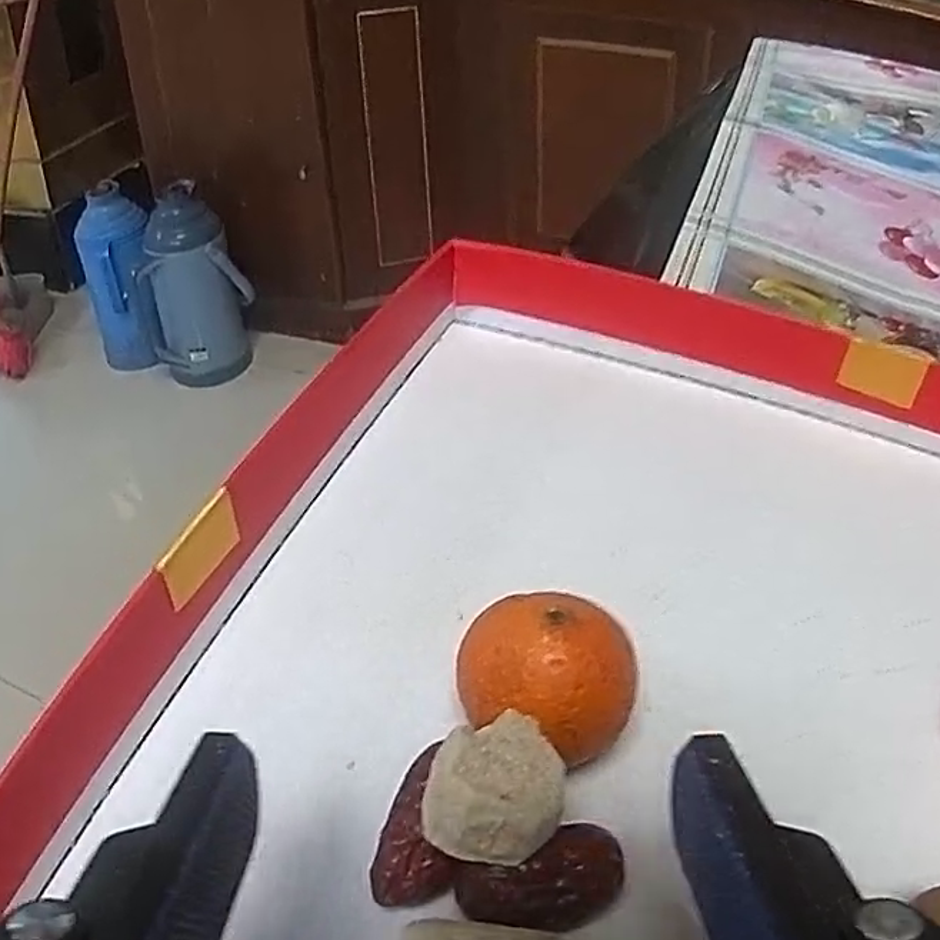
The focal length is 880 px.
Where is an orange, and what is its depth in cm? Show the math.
Location: (542, 653)
Endpoints: (465, 634), (632, 705)
Apparent size = √((632 - 465)² + (705 - 634)²) = 181 px
True size ≈ 3.3 cm
Depth = focal length · true size / apparent size = 880 · 3.3 / 181 = 16.0 cm
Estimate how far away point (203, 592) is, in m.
0.180
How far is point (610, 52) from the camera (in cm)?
124.1
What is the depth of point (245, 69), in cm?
132.4
